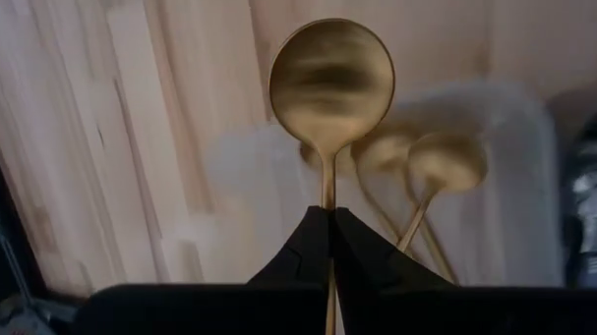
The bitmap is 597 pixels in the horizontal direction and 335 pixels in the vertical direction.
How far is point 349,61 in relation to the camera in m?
0.101

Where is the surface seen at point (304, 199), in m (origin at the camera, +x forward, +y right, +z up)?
(0.240, 0.004, -0.024)

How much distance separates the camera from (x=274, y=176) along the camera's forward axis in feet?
0.800

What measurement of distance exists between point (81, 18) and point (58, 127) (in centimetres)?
11.7

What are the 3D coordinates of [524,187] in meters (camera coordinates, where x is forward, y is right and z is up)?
(0.181, 0.132, -0.011)

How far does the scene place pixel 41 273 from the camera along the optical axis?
0.421 meters

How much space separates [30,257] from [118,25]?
0.350 m

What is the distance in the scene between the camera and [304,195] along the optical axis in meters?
0.238

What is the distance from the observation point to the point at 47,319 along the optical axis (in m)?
0.414

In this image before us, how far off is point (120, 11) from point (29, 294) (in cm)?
39.9

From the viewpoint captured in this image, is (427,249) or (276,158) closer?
(427,249)

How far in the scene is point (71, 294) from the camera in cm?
40.8

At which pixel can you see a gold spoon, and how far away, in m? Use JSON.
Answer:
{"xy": [331, 84], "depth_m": 0.102}

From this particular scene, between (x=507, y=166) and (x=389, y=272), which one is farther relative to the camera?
(x=507, y=166)

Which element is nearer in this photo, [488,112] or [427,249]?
[488,112]

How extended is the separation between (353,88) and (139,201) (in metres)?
0.277

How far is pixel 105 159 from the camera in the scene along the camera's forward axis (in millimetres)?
312

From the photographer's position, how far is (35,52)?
1.012 feet
